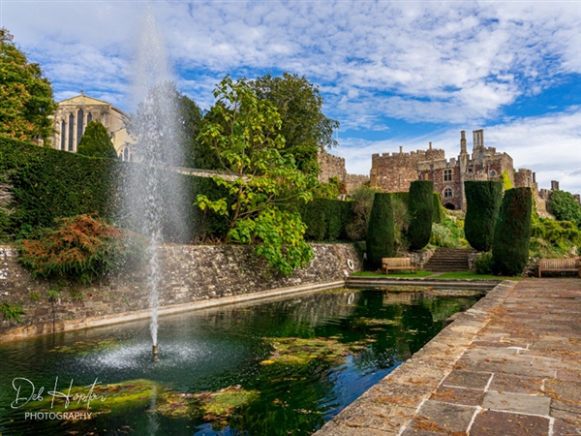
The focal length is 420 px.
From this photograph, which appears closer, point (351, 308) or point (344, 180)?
point (351, 308)

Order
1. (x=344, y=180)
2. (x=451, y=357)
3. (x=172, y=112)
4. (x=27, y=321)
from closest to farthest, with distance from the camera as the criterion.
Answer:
(x=451, y=357) < (x=27, y=321) < (x=172, y=112) < (x=344, y=180)

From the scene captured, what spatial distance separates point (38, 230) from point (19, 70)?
15.3 metres

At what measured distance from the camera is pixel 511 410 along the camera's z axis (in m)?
3.02

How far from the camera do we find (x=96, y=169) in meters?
9.84

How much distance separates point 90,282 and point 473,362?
261 inches

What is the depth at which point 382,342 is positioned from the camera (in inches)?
258

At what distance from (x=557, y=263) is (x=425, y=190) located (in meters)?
6.99

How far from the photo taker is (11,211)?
8.02 meters

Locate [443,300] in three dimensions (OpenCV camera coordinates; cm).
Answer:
(414, 225, 1138)

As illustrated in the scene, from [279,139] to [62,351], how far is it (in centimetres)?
909

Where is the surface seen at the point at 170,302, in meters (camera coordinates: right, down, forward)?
(-2.75, 1.95, 9.65)

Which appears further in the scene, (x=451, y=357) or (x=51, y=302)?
(x=51, y=302)

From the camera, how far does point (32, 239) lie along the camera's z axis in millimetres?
7926

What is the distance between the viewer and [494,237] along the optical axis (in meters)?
15.8

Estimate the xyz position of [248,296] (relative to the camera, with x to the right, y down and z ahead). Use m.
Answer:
(-1.19, 2.23, 11.84)

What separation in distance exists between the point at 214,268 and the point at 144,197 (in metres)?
2.77

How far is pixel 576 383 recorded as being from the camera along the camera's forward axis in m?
3.65

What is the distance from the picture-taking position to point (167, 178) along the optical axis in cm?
1181

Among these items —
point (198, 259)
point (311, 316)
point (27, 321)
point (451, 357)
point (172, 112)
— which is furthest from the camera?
point (172, 112)

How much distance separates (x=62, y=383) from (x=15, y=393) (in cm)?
44

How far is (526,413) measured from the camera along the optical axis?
2961mm

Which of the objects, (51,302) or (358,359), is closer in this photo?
(358,359)
